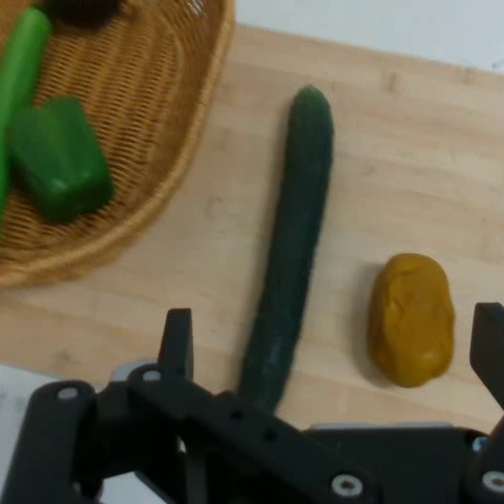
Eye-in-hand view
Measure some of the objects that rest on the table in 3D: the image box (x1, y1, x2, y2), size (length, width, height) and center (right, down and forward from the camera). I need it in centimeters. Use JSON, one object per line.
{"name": "yellow brown potato", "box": [368, 253, 455, 387], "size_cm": [8.7, 5.0, 5.1], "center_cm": [10.6, 5.2, 44.5]}

